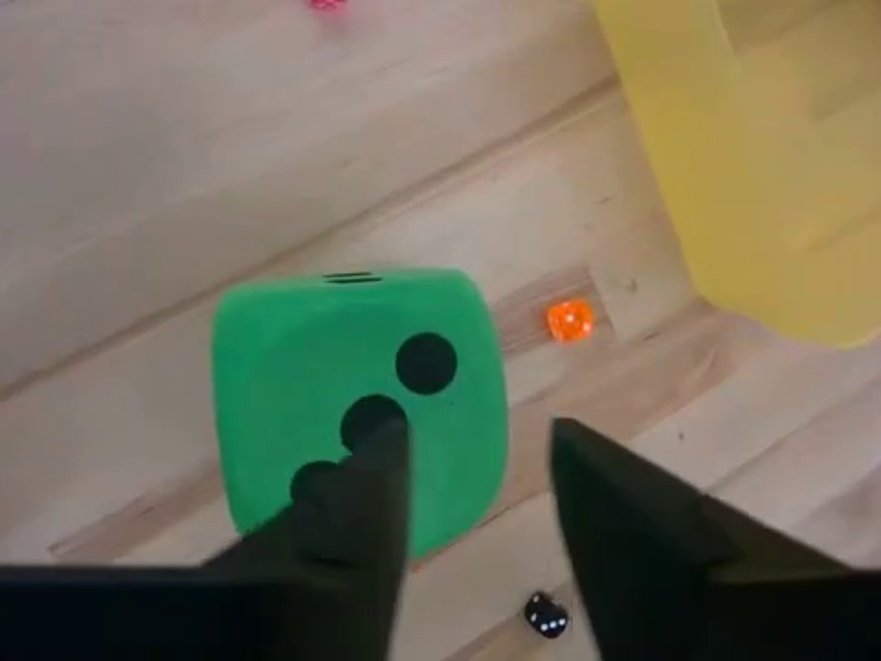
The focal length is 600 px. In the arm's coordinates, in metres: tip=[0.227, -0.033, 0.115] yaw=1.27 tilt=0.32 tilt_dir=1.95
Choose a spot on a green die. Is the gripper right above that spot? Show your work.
Green die: pixel (345, 347)
Spot straight below the gripper: (424, 382)
Error right in the image ~ -0.021 m
Error up in the image ~ 0.009 m
Image right, in the arm's axes = (cos(yaw), sin(yaw)) = (cos(1.27), sin(1.27)) = (0.296, 0.955)
Image up, in the arm's axes = (-sin(yaw), cos(yaw)) = (-0.955, 0.296)
Move = error right * image right + error up * image up = -0.021 * (0.296, 0.955) + 0.009 * (-0.955, 0.296) = (-0.015, -0.017) m
Target = tip + move = (0.227, -0.033) + (-0.015, -0.017) = (0.212, -0.050) m
Distance to move = sqrt((-0.015)**2 + (-0.017)**2) = 0.023 m
Lined up (within 0.02 m)? 0.023 >= 0.02, so no
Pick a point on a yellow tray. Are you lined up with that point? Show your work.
Yellow tray: pixel (823, 107)
Spot straight below the gripper: (424, 382)
Error right in the image ~ 0.209 m
Error up in the image ~ 0.099 m
Image right, in the arm's axes = (cos(yaw), sin(yaw)) = (cos(1.27), sin(1.27)) = (0.296, 0.955)
Image up, in the arm's axes = (-sin(yaw), cos(yaw)) = (-0.955, 0.296)
Move = error right * image right + error up * image up = 0.209 * (0.296, 0.955) + 0.099 * (-0.955, 0.296) = (-0.033, 0.229) m
Target = tip + move = (0.227, -0.033) + (-0.033, 0.229) = (0.194, 0.196) m
Distance to move = sqrt((-0.033)**2 + 0.229**2) = 0.231 m
Lined up (within 0.02 m)? 0.231 >= 0.02, so no
